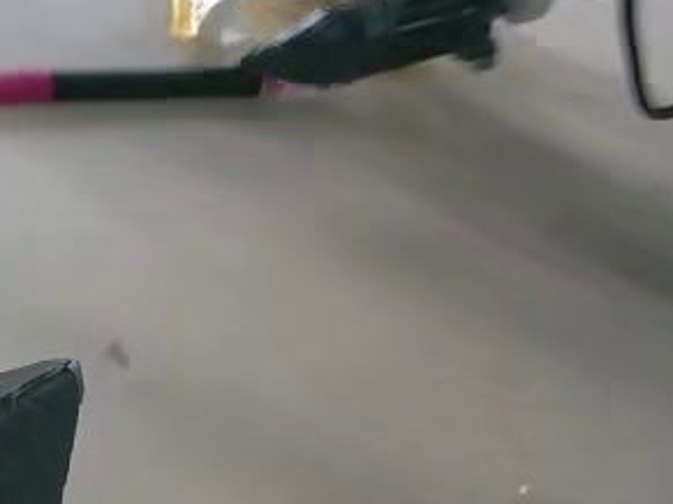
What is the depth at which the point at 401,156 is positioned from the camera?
13.78 inches

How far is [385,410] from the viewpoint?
24.0 centimetres

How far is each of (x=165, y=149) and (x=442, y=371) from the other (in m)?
0.119

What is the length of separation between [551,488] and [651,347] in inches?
3.34

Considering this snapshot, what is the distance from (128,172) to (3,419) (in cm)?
21.7

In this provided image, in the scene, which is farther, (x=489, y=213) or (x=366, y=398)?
(x=489, y=213)

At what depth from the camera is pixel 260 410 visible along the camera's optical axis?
0.227 metres

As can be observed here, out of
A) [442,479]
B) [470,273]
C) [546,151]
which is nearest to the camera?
[442,479]

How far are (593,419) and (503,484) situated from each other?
0.150ft

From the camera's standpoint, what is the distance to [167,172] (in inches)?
11.68

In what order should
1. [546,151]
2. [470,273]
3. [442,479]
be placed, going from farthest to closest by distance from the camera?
[546,151], [470,273], [442,479]

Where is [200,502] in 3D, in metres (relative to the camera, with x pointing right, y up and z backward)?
(-0.030, -0.056, -0.199)

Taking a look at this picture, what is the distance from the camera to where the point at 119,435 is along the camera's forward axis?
8.14 inches

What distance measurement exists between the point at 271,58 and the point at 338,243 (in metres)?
0.079

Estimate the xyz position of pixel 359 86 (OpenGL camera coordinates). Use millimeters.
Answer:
(9, 67, -385)

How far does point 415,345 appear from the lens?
0.870 ft

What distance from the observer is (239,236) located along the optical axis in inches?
11.02

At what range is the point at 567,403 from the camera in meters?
0.266

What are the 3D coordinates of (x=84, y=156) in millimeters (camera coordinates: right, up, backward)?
(-79, 30, -290)

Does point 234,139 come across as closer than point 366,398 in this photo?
No

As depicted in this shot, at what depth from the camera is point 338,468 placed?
220 mm

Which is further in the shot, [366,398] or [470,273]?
[470,273]

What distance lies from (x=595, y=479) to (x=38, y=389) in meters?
0.189
